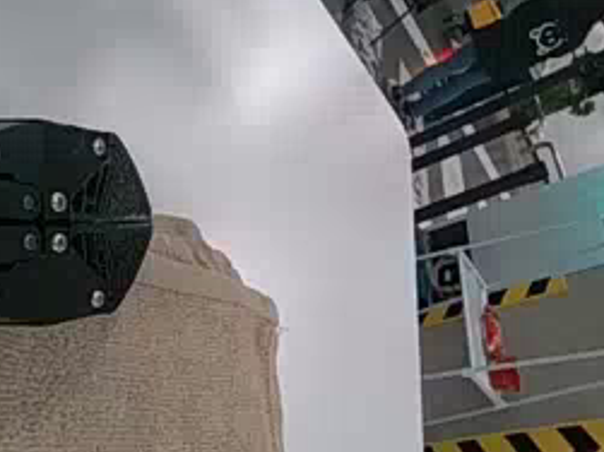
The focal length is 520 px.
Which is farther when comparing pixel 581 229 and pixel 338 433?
pixel 581 229

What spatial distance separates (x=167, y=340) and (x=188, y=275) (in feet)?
0.11

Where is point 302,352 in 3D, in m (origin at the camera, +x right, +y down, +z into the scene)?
(0.000, 0.084, 0.351)

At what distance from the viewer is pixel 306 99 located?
1.598ft

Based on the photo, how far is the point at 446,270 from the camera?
2558mm

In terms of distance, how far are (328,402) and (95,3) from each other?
0.937 feet

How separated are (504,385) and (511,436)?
0.22 meters

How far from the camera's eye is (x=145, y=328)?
229 millimetres

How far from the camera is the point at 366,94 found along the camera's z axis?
64.3 centimetres

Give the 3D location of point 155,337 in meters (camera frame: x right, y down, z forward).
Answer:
(-0.064, 0.049, 0.232)

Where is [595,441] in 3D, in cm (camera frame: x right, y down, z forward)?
(99.6, 73.1, 172.5)

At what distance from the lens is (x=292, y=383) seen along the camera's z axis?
0.33m

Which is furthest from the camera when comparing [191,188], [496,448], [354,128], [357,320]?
[496,448]

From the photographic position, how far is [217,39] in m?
0.39

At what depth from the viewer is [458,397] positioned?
2.02 metres

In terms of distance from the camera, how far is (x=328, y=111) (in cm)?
52.2

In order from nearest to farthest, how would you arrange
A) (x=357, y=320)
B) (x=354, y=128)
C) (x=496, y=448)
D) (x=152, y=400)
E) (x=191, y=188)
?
1. (x=152, y=400)
2. (x=191, y=188)
3. (x=357, y=320)
4. (x=354, y=128)
5. (x=496, y=448)

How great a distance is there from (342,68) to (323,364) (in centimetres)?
36.6

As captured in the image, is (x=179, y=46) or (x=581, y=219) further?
(x=581, y=219)

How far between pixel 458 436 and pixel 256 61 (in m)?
1.93

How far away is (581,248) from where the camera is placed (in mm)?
2153

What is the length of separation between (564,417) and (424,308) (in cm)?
78.5

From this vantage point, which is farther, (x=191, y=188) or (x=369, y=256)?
(x=369, y=256)
